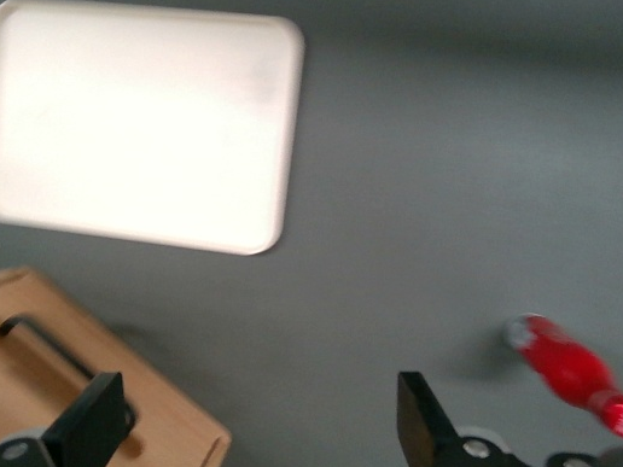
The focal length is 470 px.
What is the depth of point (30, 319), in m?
0.48
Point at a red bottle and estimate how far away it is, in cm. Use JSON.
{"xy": [572, 371], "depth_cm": 40.1}
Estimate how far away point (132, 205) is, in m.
0.57
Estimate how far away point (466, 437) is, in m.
0.10
